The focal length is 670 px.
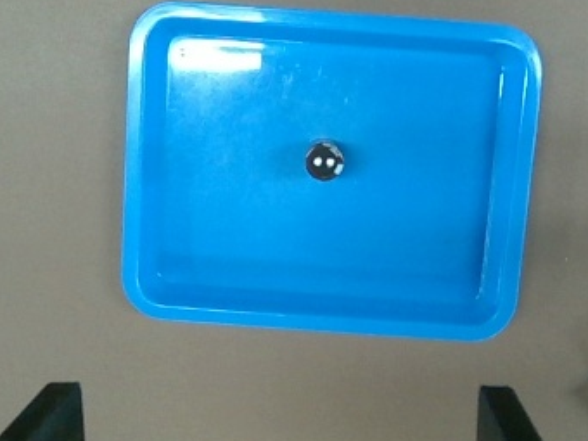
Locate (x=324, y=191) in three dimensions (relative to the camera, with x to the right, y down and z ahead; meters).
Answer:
(0.027, -0.026, 0.581)

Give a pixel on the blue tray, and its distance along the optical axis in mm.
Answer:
(153, 265), 589 mm

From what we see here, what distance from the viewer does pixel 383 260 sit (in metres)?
0.591

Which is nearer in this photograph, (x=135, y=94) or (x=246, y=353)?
(x=135, y=94)

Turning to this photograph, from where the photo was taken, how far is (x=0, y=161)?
58.7 cm

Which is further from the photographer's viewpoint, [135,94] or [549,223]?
[549,223]

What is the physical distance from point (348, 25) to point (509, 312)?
0.898ft

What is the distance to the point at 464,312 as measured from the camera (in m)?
0.584

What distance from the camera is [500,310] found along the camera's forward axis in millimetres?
565

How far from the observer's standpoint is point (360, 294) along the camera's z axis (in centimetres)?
59.7

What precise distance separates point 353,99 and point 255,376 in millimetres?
262

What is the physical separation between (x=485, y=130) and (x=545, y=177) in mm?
68

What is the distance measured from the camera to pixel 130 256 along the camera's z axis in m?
0.570

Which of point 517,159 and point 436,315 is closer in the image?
point 517,159

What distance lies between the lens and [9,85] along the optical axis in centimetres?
57.3

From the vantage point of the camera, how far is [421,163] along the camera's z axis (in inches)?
22.56

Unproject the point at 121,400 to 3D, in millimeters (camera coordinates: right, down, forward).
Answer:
(-155, 162, 626)

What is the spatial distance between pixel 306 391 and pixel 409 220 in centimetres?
18.1
